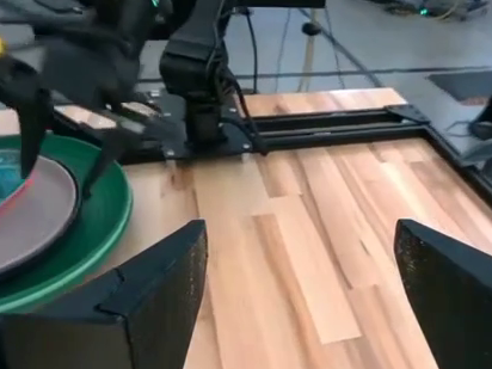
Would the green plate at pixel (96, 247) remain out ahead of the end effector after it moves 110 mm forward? yes
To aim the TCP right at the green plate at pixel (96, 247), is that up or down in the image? down
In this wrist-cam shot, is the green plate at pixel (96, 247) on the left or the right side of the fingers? left
